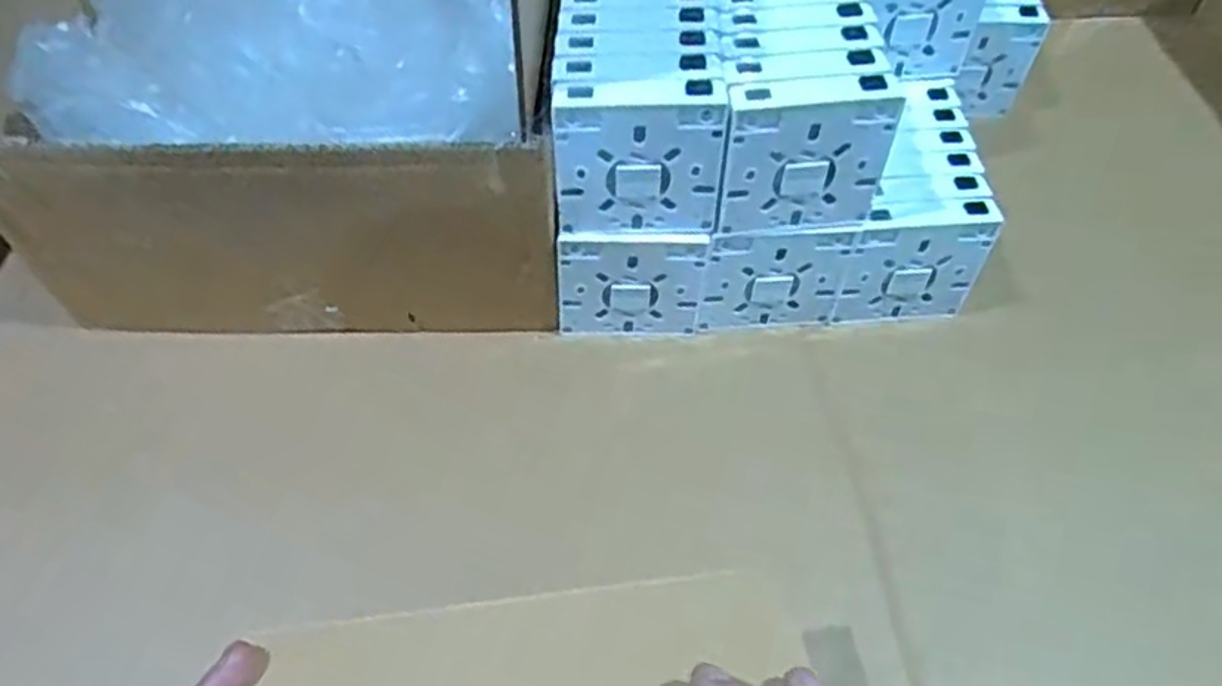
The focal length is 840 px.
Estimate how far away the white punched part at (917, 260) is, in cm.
51.8
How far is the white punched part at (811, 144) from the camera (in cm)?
44.4
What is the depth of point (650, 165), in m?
0.43
